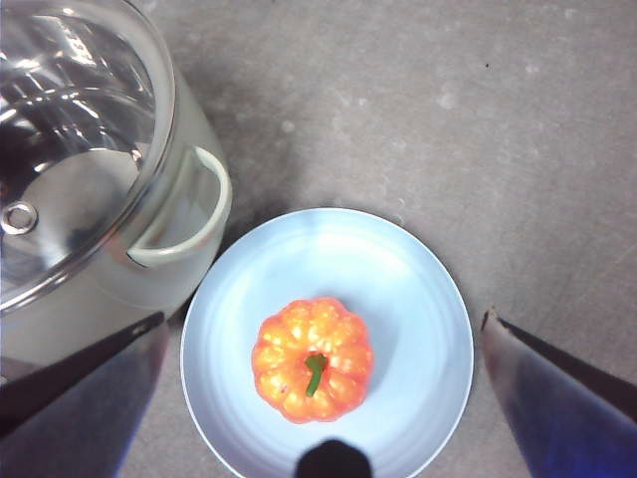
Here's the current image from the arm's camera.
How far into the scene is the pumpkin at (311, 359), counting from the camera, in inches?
10.7 inches
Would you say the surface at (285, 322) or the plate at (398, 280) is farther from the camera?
the plate at (398, 280)
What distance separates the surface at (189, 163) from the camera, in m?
0.259 metres
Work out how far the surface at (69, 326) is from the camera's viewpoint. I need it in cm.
24.4 centimetres
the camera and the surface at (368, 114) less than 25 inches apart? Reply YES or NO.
YES
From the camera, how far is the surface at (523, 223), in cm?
36.1 centimetres
